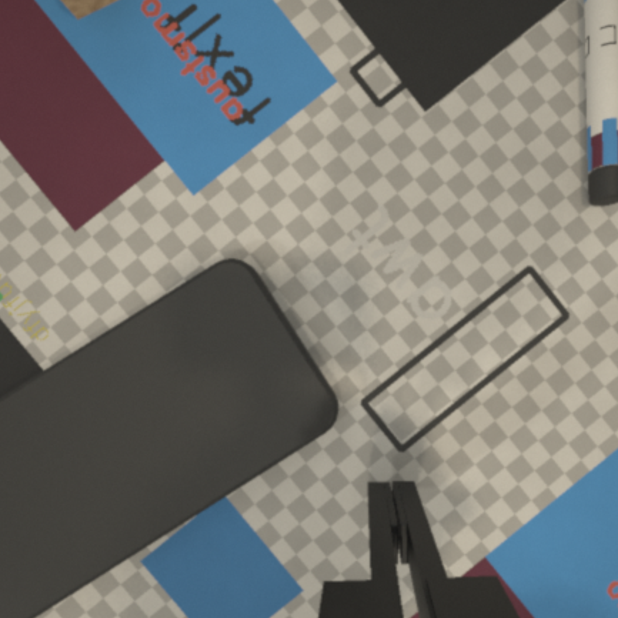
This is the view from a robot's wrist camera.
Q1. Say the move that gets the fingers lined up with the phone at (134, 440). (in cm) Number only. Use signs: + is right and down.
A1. -9.6, -2.3

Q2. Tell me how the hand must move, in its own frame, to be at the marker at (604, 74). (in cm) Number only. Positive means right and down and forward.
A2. 7.9, -15.9, -0.2

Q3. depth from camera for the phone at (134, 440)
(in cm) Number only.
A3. 15.7

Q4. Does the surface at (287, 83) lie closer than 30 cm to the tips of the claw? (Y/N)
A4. Y

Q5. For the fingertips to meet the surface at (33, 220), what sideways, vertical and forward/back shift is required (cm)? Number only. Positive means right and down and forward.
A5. -13.8, -10.7, 0.7

